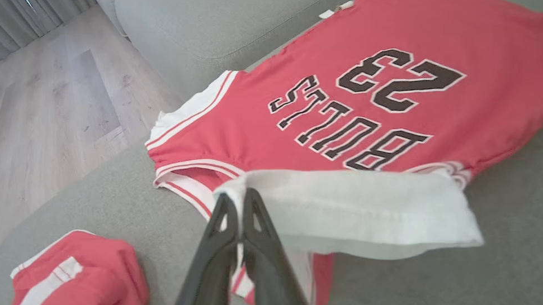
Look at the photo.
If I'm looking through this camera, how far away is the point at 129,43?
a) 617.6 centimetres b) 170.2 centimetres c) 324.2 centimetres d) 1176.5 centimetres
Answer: b
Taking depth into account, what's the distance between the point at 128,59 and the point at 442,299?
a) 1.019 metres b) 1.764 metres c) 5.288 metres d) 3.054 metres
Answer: b
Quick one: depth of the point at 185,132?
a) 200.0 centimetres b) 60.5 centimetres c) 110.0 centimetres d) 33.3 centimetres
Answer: d
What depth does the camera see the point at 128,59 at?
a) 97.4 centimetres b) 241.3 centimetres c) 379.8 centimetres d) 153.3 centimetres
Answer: d
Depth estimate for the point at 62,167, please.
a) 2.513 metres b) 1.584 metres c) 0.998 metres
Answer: c
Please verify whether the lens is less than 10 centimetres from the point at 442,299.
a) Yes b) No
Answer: b
